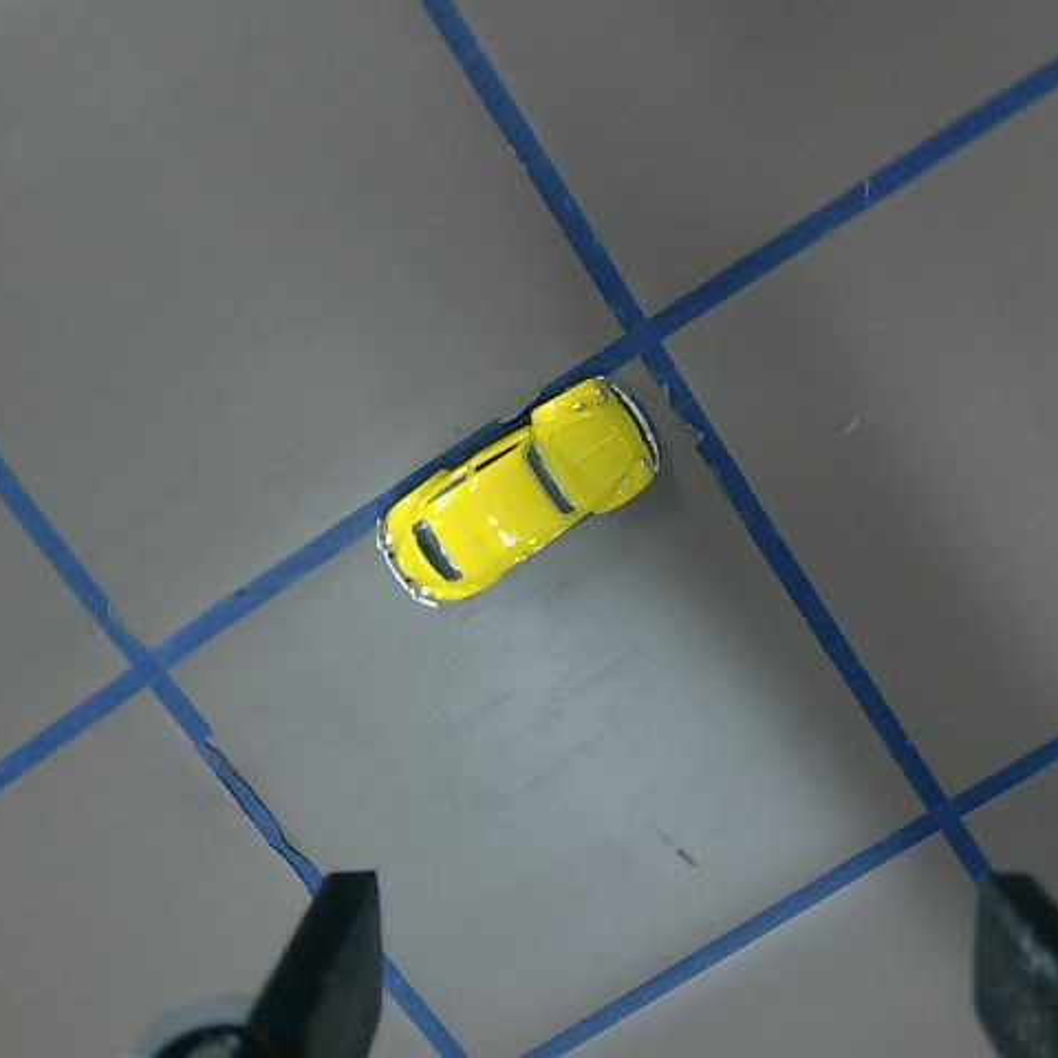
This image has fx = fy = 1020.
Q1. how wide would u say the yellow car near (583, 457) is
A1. For the yellow car near (583, 457), the width is 4.2 cm.

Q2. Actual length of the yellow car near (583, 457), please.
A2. Lengthwise, the yellow car near (583, 457) comes in at around 11.5 cm.

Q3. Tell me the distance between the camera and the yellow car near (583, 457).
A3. The range from the camera to the yellow car near (583, 457) is 37.6 cm.

